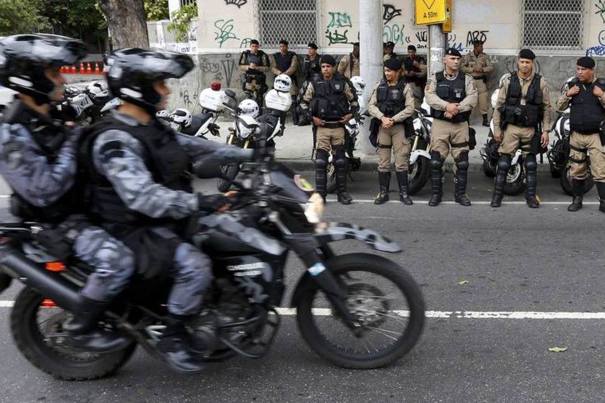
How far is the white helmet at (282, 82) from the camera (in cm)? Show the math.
Opposite edges: (273, 83), (292, 83)
True size ≈ 25.1 cm
Size in the image = 292 − 273 = 19 px
Focal length ≈ 710 px
Depth = focal length × true size / size in the image = 710 × 25.1 / 19 = 937.9 cm
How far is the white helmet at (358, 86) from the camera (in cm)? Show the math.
Opposite edges: (354, 76), (362, 94)
True size ≈ 29.4 cm
Size in the image = √((362 − 354)² + (94 − 76)²) = 20 px
Depth = focal length × true size / size in the image = 710 × 29.4 / 20 = 1043.7 cm
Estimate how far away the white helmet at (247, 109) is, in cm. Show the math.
Opposite edges: (237, 107), (259, 107)
True size ≈ 27.3 cm
Size in the image = 259 − 237 = 22 px
Depth = focal length × true size / size in the image = 710 × 27.3 / 22 = 881.0 cm
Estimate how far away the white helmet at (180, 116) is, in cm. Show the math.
Opposite edges: (170, 117), (191, 117)
True size ≈ 29.3 cm
Size in the image = 191 − 170 = 21 px
Depth = focal length × true size / size in the image = 710 × 29.3 / 21 = 990.6 cm
